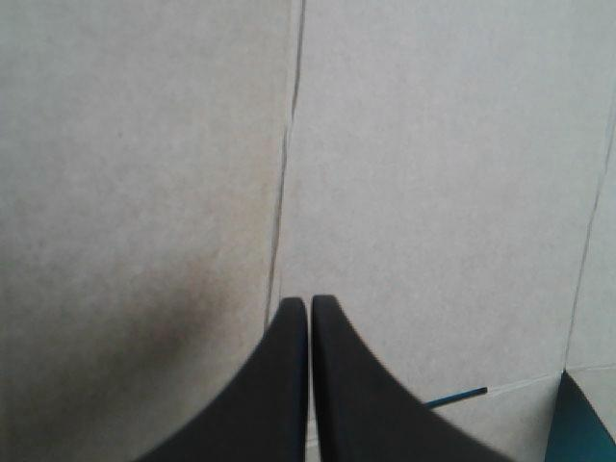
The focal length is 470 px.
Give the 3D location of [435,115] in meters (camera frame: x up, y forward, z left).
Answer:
(0.035, 0.184, -0.050)

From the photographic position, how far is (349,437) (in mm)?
62

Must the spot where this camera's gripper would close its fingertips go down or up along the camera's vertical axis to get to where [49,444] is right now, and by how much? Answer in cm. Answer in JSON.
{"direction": "down", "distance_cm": 3.5}

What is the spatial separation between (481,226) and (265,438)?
16.9cm

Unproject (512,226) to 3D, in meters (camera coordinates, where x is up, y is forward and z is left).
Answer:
(-0.009, 0.219, -0.095)

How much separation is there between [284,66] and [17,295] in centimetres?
9.8

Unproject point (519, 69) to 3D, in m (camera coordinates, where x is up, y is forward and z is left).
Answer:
(0.058, 0.201, -0.090)

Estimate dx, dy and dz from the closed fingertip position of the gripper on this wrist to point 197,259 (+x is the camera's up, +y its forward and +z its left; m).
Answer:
(0.016, 0.025, 0.034)

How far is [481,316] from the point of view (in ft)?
0.720

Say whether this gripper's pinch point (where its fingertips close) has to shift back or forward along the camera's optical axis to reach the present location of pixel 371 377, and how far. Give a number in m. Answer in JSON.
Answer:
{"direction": "back", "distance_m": 0.040}

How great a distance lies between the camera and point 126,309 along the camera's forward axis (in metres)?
0.138

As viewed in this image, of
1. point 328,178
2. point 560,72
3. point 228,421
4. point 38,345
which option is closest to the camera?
point 228,421

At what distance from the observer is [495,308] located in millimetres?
223

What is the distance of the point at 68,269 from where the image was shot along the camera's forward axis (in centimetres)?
12.8

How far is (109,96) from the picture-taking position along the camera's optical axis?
12.5 cm

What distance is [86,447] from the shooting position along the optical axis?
0.458 feet

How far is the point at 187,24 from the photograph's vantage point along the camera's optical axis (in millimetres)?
131

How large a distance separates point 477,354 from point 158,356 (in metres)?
0.149

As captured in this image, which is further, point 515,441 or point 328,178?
point 515,441

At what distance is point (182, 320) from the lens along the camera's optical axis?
14.7cm

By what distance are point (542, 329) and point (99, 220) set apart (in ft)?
0.716

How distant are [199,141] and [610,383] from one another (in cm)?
26.2

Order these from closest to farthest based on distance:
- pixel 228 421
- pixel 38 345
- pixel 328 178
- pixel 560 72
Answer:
pixel 228 421 < pixel 38 345 < pixel 328 178 < pixel 560 72

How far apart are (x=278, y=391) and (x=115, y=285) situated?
77 millimetres

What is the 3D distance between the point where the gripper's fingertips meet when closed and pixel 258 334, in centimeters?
4.7

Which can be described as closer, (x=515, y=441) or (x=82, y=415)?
(x=82, y=415)
